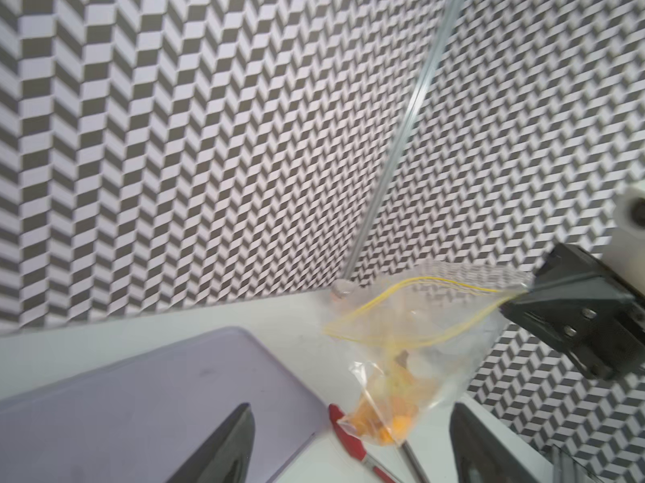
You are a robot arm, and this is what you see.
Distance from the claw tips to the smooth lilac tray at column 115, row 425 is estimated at 38.4 cm.
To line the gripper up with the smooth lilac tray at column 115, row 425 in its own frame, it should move 26.4 cm left and 23.8 cm down.
